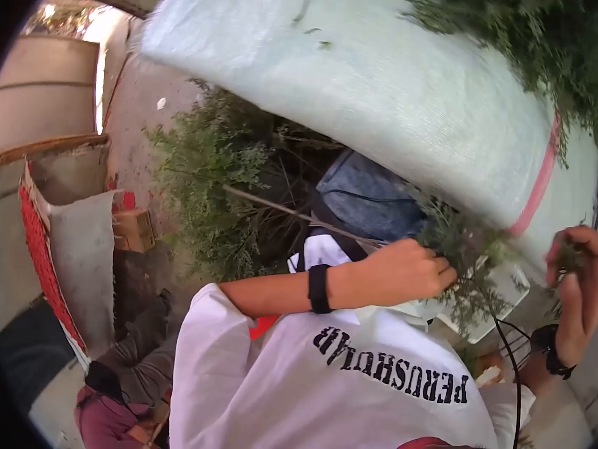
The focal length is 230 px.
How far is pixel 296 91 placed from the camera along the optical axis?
208 millimetres

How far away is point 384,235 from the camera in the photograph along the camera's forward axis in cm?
32.0

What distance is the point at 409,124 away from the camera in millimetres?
197

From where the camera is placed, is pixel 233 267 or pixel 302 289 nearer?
pixel 302 289

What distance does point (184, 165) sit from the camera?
49.5 cm

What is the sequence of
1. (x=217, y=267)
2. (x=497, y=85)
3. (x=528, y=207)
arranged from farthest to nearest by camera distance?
(x=217, y=267)
(x=528, y=207)
(x=497, y=85)

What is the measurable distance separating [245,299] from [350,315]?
13.9 centimetres

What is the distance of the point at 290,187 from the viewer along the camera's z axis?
2.473 feet

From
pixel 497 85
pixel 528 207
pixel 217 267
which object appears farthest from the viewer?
pixel 217 267

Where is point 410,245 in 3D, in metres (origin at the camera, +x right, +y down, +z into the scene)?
(0.127, 0.025, 0.242)

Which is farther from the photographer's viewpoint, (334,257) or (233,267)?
(233,267)

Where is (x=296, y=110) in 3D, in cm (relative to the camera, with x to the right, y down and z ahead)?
(-0.4, -12.2, 22.5)

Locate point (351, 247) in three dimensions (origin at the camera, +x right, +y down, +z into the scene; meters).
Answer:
(0.078, 0.035, 0.333)

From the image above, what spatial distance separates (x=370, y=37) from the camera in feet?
0.563

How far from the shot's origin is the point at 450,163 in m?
0.202

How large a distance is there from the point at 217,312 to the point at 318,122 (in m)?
0.256

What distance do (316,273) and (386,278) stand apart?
8.7 cm

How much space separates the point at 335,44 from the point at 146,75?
4.081ft

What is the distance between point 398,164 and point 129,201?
1.526m

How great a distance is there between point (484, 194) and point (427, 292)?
0.445 feet

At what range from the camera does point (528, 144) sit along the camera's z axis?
0.166 metres

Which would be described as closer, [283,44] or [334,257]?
[283,44]

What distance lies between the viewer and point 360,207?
0.349m
